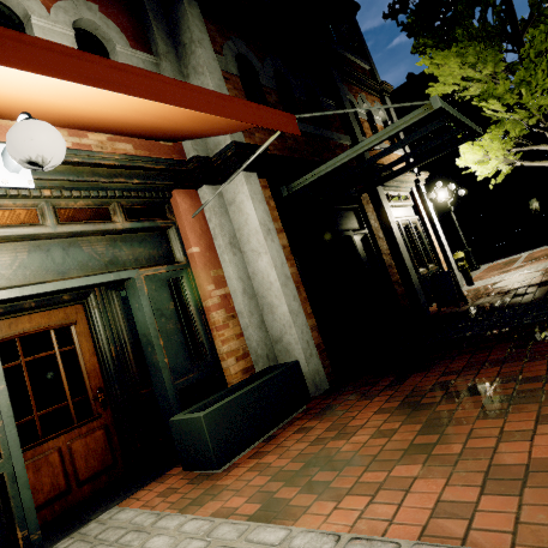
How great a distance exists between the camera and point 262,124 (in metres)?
3.41

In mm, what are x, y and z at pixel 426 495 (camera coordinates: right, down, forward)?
(826, 1180, 2102)

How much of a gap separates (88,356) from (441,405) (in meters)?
4.10

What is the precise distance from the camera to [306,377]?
4991mm

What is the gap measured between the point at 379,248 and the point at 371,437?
530 centimetres

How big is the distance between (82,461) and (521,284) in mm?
8001

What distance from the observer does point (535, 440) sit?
2195mm

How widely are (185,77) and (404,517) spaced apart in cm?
584

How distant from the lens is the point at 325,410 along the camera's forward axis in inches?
166

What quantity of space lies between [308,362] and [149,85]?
3641 millimetres

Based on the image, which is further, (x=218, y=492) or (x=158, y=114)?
(x=158, y=114)

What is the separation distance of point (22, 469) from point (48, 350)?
5.64ft

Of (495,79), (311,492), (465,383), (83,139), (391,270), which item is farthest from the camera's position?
(495,79)

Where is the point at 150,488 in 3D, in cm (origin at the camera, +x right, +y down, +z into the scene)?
(-115, 200, 388)

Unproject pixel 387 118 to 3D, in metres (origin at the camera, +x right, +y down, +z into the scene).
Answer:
(3.32, -4.56, 10.61)

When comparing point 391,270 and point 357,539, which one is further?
point 391,270

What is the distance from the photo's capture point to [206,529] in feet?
8.63

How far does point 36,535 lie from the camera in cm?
325

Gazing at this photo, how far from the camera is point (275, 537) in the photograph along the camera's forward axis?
2240 mm

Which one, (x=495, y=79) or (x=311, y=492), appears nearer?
(x=311, y=492)

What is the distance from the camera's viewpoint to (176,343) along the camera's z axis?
4.65m

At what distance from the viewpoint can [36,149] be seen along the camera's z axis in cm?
231

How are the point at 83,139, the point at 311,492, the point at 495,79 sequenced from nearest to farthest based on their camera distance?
the point at 311,492, the point at 83,139, the point at 495,79
